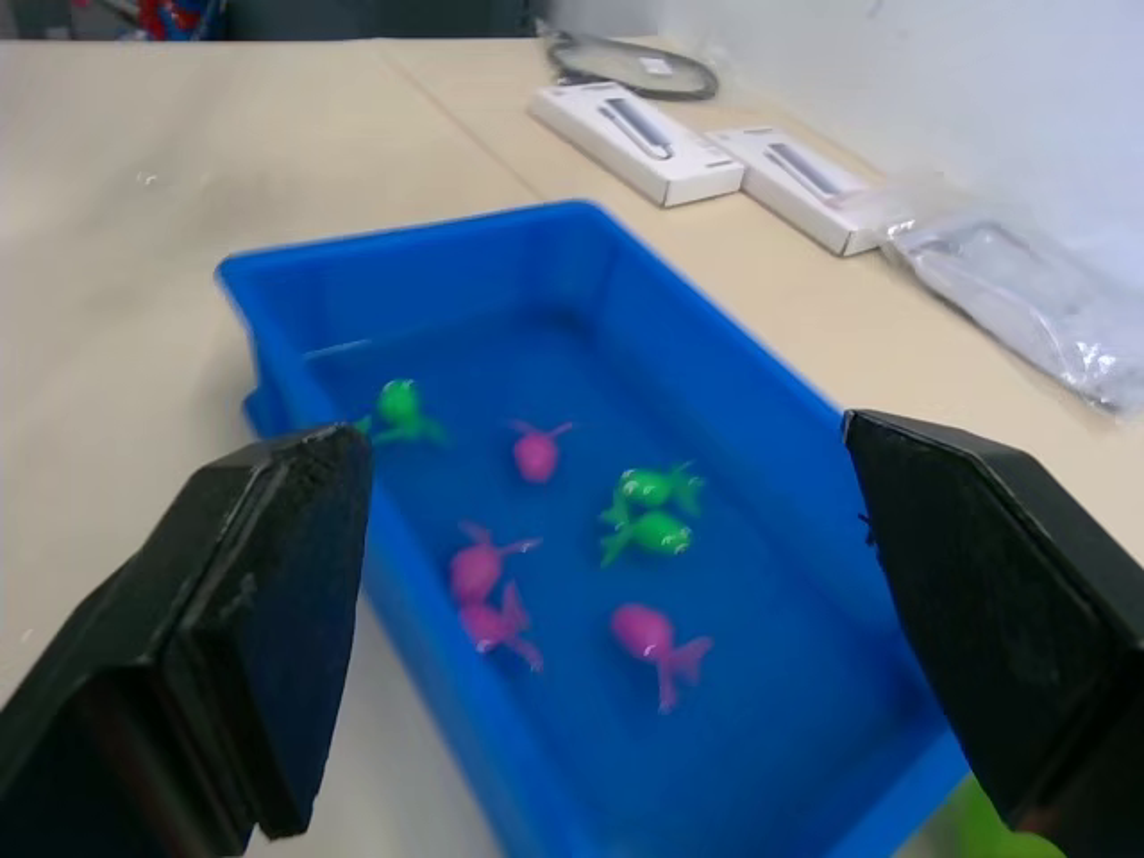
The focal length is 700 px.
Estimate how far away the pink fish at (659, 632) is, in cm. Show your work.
True size ≈ 3.3 cm
Edge pixels: (642, 604), (690, 683)
Size in the image = √((690 − 642)² + (683 − 604)²) = 92 px
Distance = focal length × true size / size in the image = 700 × 3.3 / 92 = 25.1 cm
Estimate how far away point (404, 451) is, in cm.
29.6
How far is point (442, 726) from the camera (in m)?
0.22
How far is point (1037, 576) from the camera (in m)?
0.06
